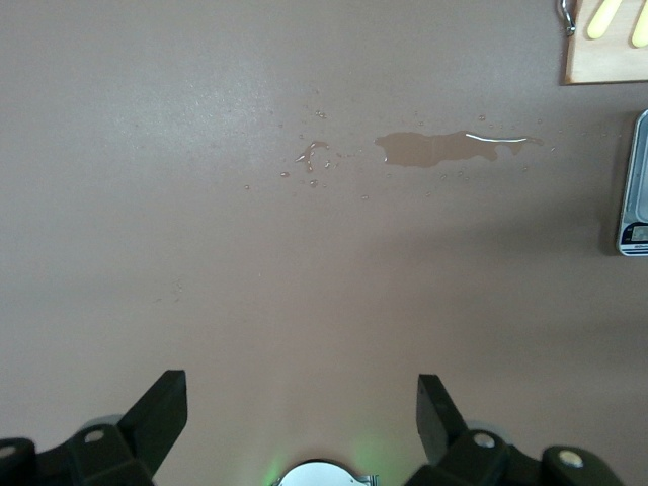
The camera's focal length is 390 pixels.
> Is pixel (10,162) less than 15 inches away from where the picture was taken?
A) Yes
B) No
B) No
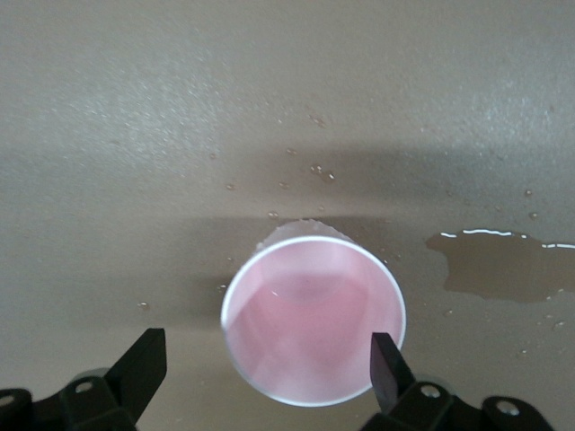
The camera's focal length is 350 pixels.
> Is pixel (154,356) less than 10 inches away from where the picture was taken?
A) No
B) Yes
B) Yes
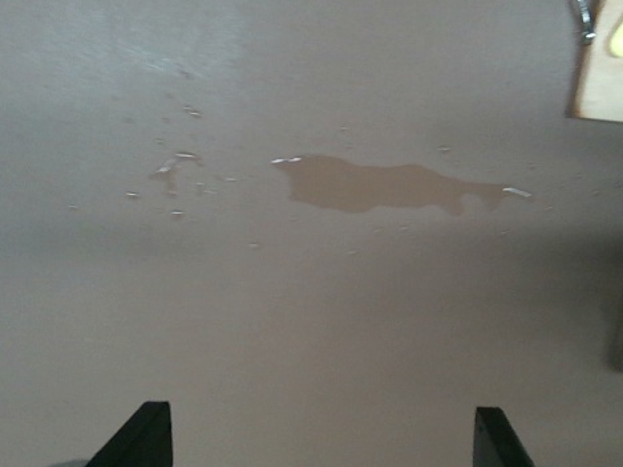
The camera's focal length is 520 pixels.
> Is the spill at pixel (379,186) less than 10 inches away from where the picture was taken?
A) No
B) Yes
A) No
